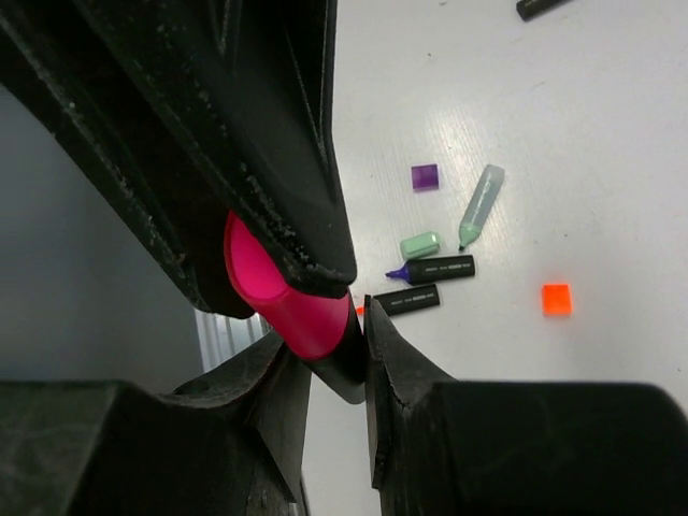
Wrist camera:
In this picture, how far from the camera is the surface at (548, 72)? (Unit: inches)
Looks like 19.1 inches.

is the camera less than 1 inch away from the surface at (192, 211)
Nope

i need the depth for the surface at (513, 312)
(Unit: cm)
I'd estimate 45.5 centimetres.

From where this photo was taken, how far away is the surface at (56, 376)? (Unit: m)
Roughly 0.593 metres.

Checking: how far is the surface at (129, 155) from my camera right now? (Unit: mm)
60 millimetres or so.

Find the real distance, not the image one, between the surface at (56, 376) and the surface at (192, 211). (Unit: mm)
They're about 681 millimetres apart.

